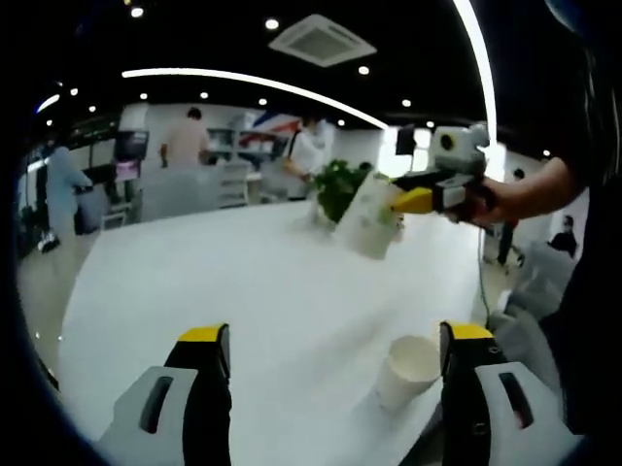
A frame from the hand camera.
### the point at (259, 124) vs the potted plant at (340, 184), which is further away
the point at (259, 124)

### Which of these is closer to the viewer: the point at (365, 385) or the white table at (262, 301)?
the point at (365, 385)

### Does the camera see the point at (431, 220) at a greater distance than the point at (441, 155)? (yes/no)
yes

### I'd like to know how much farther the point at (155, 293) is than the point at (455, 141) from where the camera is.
11.8 centimetres

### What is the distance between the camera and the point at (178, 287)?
38.3 centimetres

